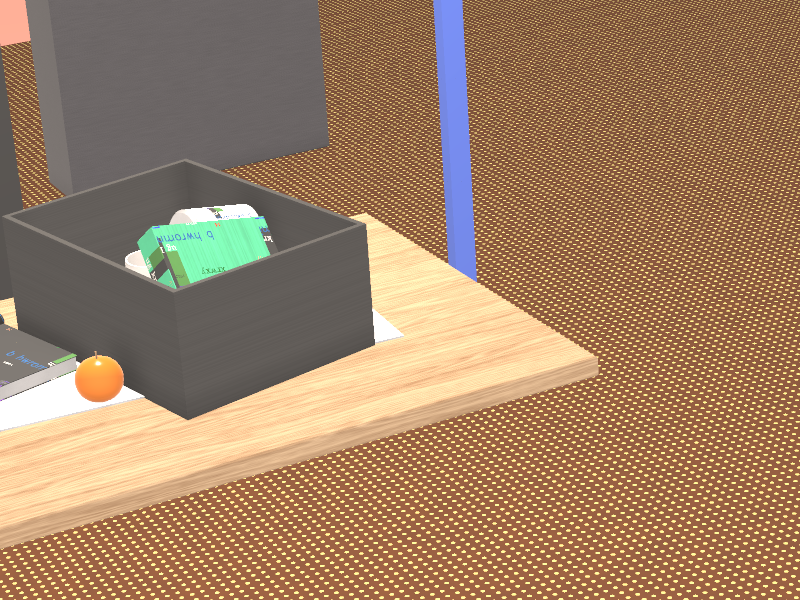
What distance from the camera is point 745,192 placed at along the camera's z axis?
215.52 inches

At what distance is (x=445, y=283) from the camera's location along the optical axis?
2.916m

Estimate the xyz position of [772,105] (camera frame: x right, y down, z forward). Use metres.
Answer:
(1.093, -0.571, 6.133)

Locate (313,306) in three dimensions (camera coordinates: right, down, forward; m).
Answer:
(-0.110, 0.008, 2.648)

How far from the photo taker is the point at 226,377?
2584 mm

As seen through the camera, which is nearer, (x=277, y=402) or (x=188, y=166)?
(x=277, y=402)

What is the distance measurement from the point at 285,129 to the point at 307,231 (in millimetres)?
3219

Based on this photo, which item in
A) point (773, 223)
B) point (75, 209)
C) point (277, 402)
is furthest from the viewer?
point (773, 223)

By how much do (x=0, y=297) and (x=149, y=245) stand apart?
2.470 metres

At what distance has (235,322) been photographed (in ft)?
8.435

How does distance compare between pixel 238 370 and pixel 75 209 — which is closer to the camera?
pixel 238 370

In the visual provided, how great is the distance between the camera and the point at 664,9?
7.181 m

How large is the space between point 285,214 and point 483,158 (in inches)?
122.12

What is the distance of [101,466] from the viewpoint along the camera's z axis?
2.461 m

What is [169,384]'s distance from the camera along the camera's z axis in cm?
257.0

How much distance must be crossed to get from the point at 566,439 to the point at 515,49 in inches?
111.89

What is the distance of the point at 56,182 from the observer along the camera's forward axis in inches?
229.56

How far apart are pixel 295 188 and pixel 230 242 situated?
9.992 ft

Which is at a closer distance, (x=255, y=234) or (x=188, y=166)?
(x=255, y=234)

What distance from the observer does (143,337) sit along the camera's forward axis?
8.481ft

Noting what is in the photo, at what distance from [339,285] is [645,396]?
1.829 meters

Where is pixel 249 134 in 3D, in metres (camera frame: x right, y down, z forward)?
(-0.425, -0.467, 5.903)

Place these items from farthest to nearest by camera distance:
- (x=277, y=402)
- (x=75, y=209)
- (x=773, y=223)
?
(x=773, y=223)
(x=75, y=209)
(x=277, y=402)
